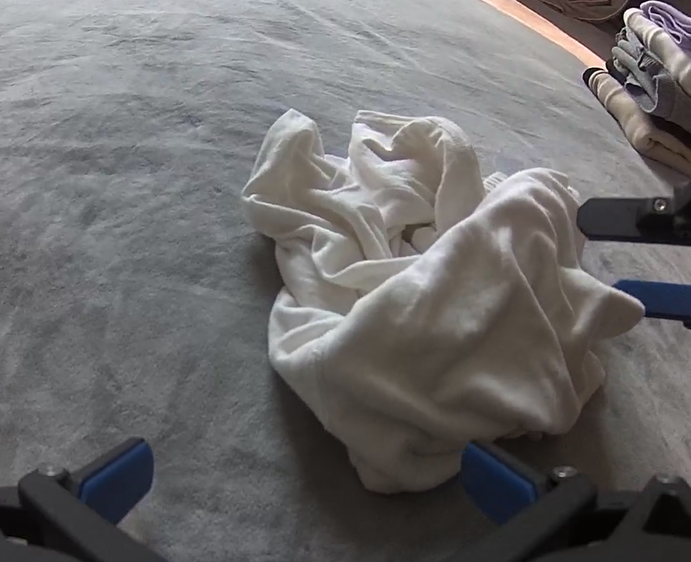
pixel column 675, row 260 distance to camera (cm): 33.9
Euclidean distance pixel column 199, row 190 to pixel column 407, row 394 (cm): 15.4
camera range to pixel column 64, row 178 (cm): 22.7
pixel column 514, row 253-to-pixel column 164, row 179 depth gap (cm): 5.5
